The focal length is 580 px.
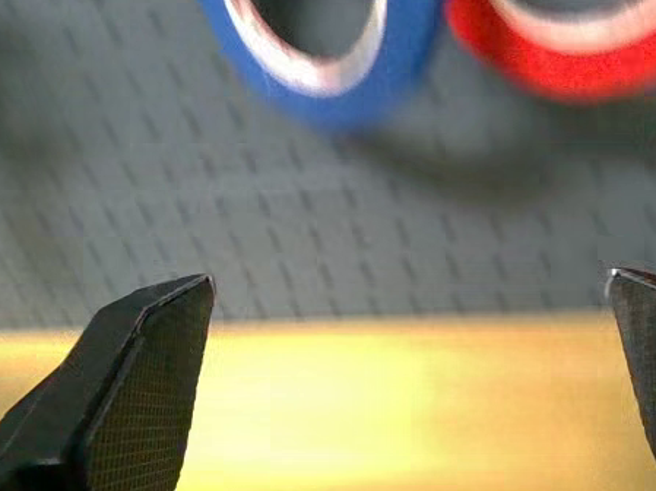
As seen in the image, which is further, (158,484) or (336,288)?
(336,288)

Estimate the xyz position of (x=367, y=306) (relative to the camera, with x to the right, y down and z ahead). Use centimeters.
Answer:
(2.5, 3.9, 36.3)

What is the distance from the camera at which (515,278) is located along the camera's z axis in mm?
327

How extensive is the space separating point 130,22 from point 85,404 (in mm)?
261

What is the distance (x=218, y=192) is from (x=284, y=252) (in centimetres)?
5.4

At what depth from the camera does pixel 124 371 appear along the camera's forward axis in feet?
0.222

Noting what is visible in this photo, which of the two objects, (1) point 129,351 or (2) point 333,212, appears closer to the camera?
(1) point 129,351

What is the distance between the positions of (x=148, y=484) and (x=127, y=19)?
0.853ft

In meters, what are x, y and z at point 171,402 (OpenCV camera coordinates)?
(-0.022, 0.022, 0.082)

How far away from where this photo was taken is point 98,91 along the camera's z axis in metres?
0.308

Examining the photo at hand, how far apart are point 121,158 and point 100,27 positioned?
2.92 inches

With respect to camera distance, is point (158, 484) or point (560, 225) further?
point (560, 225)

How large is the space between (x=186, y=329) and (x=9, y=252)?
36.7cm

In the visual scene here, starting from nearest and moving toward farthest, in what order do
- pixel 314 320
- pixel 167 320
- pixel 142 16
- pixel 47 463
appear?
pixel 47 463 → pixel 167 320 → pixel 142 16 → pixel 314 320

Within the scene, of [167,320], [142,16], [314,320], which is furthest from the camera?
[314,320]

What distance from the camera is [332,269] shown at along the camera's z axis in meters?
0.354

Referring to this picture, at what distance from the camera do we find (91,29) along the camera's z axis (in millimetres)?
288

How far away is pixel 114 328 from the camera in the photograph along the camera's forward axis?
0.244ft

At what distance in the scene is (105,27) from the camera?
28.5cm

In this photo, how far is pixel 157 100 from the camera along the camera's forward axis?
0.306 meters

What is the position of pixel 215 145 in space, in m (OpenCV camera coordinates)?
(-0.061, -0.054, 0.316)

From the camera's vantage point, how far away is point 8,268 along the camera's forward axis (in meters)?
0.410
